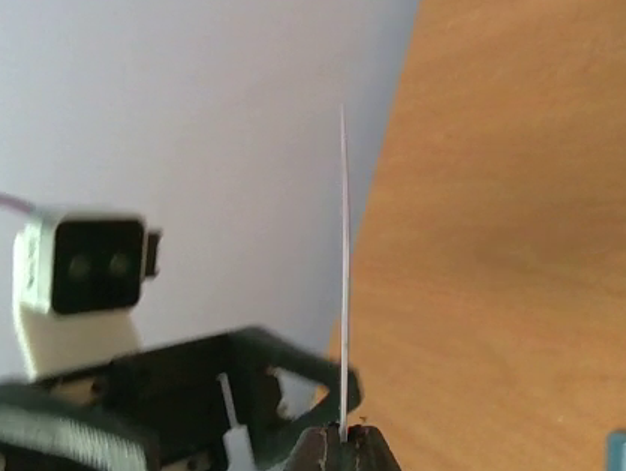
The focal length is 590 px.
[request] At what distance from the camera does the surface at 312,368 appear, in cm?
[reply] about 24.4 cm
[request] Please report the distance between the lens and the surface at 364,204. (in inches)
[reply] about 31.0 in
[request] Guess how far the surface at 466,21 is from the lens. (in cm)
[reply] about 60.8 cm
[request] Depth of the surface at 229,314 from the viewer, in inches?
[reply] about 29.3 in
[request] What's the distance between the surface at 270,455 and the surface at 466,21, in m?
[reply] about 0.504 m
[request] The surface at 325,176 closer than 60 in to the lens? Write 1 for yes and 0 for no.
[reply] 1
